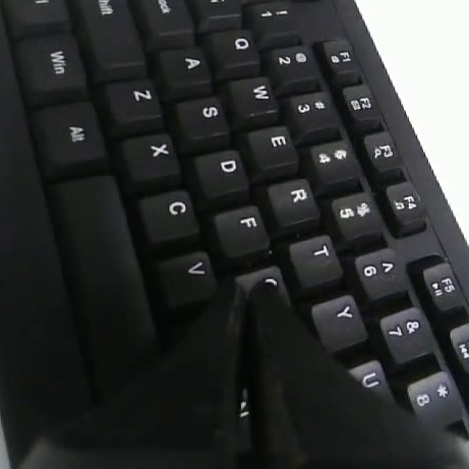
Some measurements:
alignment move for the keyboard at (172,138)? Left 0.022 meters, up 0.039 meters.
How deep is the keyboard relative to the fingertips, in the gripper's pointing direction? 0.049 meters.
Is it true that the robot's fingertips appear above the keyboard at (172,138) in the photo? No.
